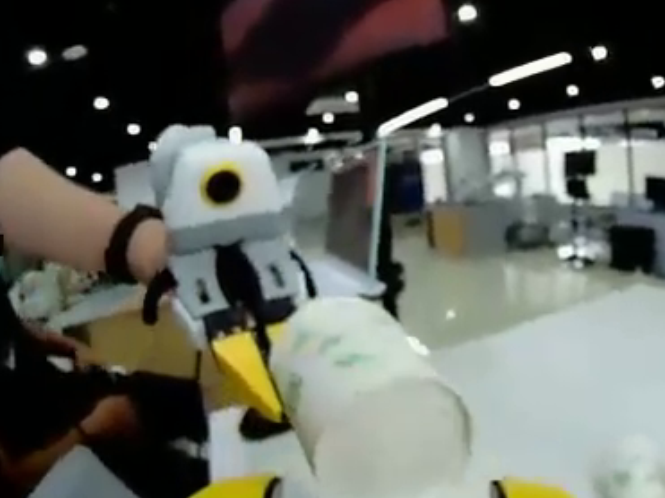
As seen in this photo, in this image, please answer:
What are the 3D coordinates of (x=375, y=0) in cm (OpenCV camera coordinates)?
(5.3, -41.3, 52.7)

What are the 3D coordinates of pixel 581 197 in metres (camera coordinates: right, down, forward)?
(3.082, -0.774, 4.048)

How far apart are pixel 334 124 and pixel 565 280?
3919 mm

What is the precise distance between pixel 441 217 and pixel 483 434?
184.15 inches

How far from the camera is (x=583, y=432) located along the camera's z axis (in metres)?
0.36

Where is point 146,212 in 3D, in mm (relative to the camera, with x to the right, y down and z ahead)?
(-158, -36, 296)

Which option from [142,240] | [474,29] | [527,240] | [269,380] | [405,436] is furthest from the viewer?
[527,240]

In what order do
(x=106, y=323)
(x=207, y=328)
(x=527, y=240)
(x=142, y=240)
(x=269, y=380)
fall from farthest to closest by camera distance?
1. (x=527, y=240)
2. (x=106, y=323)
3. (x=142, y=240)
4. (x=207, y=328)
5. (x=269, y=380)

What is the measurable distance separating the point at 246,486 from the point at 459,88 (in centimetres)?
570.9

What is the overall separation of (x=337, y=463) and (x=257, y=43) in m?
0.85

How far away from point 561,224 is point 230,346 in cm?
522.1

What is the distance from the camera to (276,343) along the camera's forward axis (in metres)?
0.17

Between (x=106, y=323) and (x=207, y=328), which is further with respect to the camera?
(x=106, y=323)

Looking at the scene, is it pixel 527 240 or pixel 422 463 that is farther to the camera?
pixel 527 240

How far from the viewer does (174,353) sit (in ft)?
6.19

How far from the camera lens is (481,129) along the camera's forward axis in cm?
532.1

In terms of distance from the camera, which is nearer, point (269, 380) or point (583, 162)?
point (269, 380)

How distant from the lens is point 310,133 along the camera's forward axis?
5609 mm

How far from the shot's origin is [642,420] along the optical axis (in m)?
0.34

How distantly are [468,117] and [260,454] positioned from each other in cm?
580.0

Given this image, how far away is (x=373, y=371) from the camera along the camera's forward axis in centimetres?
10.4

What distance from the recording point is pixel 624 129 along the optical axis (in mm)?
4026

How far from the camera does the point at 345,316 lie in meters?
0.15
